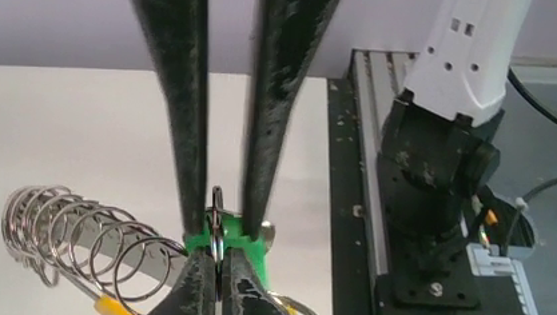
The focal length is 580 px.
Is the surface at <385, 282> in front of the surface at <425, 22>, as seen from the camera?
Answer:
yes
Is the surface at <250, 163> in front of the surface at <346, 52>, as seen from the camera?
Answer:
yes
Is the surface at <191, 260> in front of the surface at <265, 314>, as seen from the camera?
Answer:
no
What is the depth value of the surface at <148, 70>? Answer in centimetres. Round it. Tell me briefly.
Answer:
The estimated depth of the surface at <148, 70> from the camera is 82cm.
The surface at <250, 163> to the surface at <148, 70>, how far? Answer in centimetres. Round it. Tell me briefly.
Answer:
From the surface at <250, 163> to the surface at <148, 70> it is 73cm.
